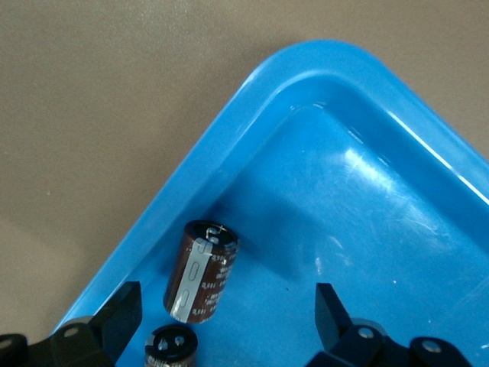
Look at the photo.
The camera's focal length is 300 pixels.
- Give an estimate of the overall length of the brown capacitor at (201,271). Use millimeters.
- I make the brown capacitor at (201,271) about 53 mm.
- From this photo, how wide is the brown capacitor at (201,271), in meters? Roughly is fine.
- I'd estimate 0.03 m.
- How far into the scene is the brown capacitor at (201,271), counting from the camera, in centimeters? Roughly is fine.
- Looks like 14 cm.
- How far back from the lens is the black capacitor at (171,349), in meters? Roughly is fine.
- Estimated at 0.17 m.
